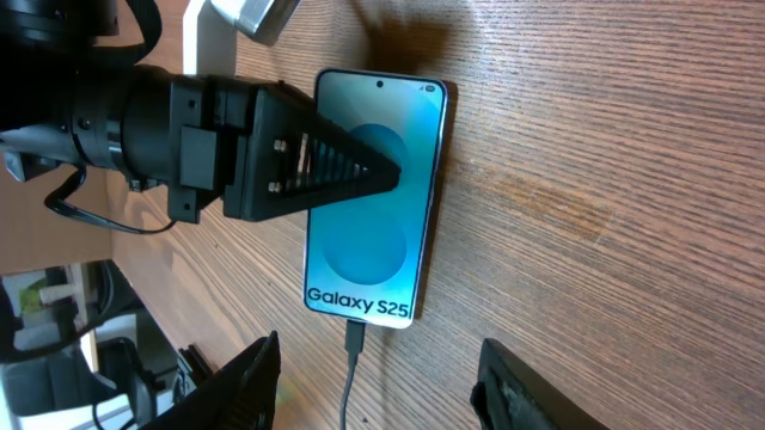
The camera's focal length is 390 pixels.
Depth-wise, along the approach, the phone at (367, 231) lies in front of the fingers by one hundred twenty-eight millimetres.
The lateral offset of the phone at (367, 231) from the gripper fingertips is seven millimetres left.
